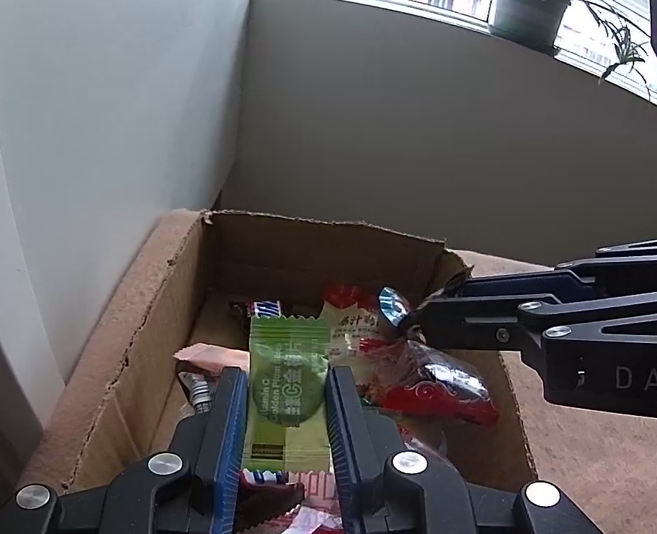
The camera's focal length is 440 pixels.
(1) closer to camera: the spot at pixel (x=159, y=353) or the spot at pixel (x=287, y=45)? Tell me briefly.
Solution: It's the spot at pixel (x=159, y=353).
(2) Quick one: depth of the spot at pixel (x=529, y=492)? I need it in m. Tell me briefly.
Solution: 0.068 m, roughly.
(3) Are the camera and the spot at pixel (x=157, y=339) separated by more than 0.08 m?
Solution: yes
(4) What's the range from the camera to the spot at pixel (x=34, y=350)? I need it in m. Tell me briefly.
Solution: 0.176 m.
